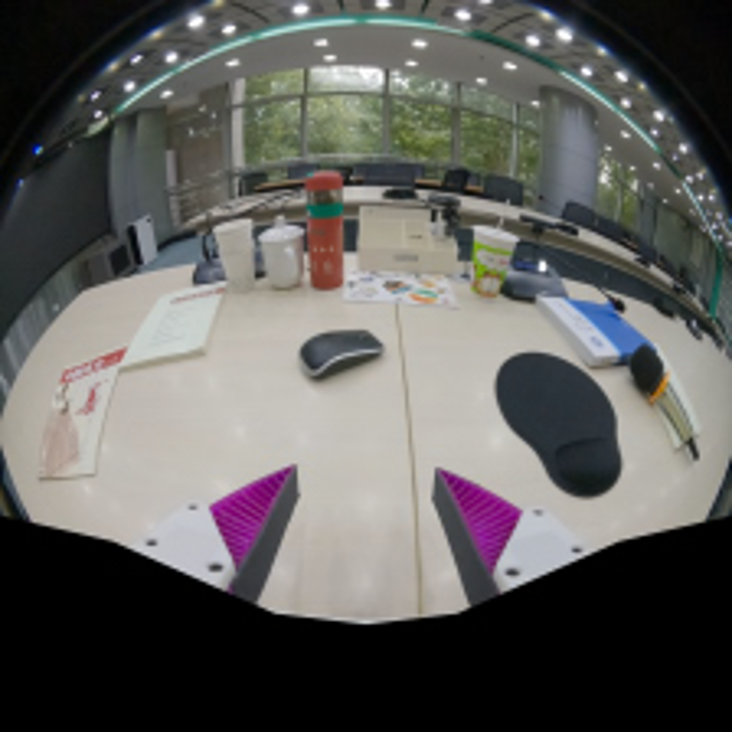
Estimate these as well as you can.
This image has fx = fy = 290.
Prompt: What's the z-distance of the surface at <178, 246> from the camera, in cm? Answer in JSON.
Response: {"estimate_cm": 379.5}

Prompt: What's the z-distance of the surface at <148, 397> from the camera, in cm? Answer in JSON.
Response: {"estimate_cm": 31.0}

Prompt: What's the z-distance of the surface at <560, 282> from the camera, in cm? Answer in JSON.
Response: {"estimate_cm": 55.6}

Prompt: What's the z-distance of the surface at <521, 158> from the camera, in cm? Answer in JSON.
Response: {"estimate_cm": 372.6}

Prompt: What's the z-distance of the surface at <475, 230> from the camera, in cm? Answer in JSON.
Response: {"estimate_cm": 45.7}

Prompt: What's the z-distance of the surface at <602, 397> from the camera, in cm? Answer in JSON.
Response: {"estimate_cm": 32.0}

